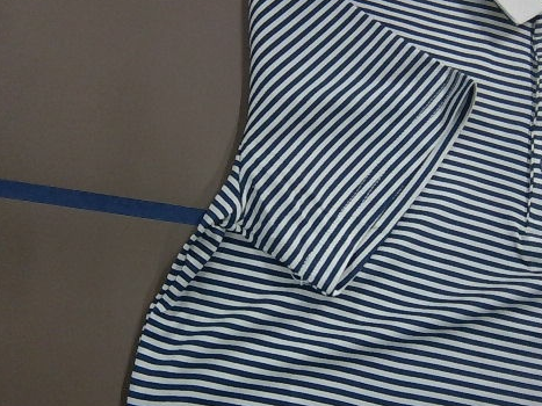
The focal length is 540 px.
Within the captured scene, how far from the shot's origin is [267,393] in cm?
29.2

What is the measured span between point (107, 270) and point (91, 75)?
0.115m

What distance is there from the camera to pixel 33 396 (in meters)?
0.275

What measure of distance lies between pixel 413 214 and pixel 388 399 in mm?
109

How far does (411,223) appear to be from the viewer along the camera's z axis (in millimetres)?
324

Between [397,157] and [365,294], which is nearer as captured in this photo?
[365,294]

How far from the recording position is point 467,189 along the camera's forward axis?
0.335m

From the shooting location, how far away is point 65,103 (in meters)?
0.312

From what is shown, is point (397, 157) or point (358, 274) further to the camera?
point (397, 157)

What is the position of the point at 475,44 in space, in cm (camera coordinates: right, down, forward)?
(13.6, -10.6, 36.3)

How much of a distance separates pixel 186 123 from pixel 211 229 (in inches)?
2.67

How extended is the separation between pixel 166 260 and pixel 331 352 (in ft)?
0.348

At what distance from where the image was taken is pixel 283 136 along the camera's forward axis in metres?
0.322

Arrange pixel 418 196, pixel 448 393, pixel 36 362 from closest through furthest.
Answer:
pixel 36 362
pixel 448 393
pixel 418 196

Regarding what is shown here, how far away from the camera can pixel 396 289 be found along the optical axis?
0.316 meters

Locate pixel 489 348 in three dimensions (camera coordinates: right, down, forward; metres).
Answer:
(0.128, 0.086, 0.315)

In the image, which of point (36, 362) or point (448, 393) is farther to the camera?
point (448, 393)

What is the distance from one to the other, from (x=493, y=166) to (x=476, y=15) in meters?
0.107

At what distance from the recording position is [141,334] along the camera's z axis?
291 millimetres

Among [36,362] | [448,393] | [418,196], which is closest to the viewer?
[36,362]

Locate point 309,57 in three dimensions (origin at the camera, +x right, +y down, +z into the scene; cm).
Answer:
(2.4, -9.0, 33.6)

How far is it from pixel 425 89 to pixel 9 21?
0.253 meters

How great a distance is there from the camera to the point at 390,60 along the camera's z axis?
13.58 inches
